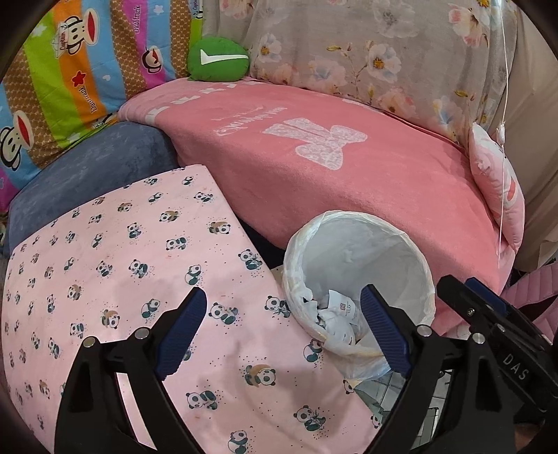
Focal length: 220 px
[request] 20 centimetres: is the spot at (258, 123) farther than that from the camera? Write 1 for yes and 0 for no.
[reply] 1
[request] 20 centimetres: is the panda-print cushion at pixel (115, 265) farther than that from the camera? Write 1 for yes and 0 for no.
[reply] 1
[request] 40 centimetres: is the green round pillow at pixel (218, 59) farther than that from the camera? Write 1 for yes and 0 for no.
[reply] 1
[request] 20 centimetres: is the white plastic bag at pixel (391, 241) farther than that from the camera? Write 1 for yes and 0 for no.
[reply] 1
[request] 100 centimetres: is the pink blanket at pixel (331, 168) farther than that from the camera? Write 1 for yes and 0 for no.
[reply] 0
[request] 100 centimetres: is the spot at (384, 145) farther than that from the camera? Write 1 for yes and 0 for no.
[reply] 0
